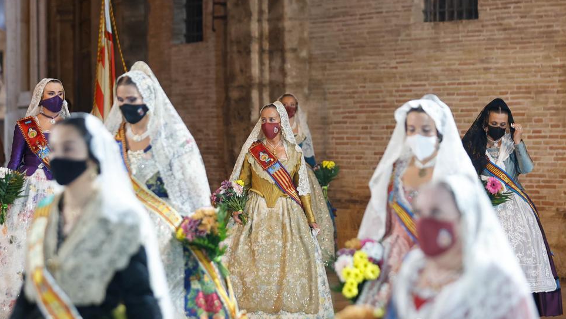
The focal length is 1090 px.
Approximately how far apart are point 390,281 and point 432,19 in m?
9.43

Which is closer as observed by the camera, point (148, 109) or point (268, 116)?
point (148, 109)

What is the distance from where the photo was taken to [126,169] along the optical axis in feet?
20.0

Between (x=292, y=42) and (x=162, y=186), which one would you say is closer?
(x=162, y=186)

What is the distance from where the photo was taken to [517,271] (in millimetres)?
3696

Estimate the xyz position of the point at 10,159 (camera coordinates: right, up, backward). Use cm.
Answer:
(-220, 0, -873)

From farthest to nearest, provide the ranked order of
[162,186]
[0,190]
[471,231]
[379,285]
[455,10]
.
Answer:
[455,10] → [0,190] → [162,186] → [379,285] → [471,231]

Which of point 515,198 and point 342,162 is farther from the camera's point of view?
point 342,162

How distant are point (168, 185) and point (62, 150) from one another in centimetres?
201

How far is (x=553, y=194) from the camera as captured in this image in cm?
1269

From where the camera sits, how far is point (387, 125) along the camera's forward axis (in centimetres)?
1430

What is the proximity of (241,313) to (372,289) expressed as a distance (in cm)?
122

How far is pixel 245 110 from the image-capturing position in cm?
1496

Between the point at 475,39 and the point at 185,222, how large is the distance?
8.27 metres

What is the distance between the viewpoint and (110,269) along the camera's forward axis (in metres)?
3.99

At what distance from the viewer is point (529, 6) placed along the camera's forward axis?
12938mm

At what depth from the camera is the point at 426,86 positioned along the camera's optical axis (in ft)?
45.4

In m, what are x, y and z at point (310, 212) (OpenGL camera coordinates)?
(0.23, -0.45, -9.31)

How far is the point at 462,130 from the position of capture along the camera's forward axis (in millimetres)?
13549

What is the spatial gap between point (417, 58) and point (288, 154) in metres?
5.02

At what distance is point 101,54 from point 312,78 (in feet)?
10.9

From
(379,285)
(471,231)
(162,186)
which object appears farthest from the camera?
(162,186)

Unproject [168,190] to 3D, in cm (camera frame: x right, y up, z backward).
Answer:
(-64, -18, -608)
